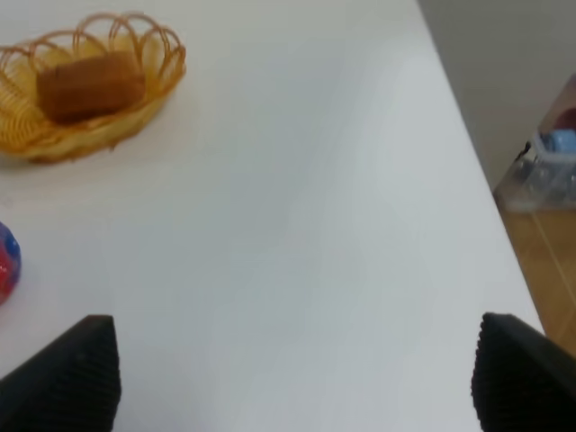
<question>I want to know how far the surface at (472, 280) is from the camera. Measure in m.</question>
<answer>0.364</answer>
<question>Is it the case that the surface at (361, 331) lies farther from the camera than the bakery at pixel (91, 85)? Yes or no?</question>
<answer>No</answer>
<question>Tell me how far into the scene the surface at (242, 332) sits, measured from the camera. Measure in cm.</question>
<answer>33.1</answer>
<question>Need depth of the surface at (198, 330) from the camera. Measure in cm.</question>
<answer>33.0</answer>
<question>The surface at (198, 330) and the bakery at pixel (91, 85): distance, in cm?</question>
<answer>19.8</answer>
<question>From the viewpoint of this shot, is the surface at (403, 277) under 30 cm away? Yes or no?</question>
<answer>No</answer>
